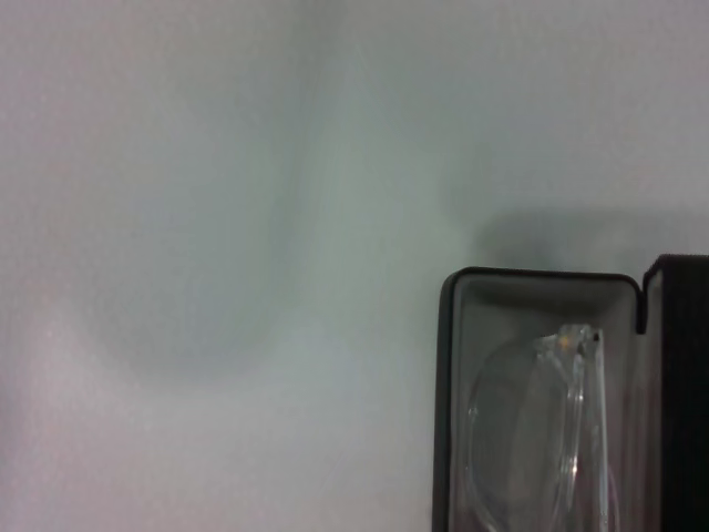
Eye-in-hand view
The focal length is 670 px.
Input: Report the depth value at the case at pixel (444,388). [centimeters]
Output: 24.1 centimeters
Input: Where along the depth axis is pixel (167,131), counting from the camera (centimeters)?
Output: 23.9 centimeters
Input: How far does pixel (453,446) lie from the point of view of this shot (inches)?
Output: 9.3 inches
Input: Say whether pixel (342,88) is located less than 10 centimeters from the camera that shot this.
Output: No
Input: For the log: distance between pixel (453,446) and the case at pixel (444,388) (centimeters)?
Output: 2.0 centimeters
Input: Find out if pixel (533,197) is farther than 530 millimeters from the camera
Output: No
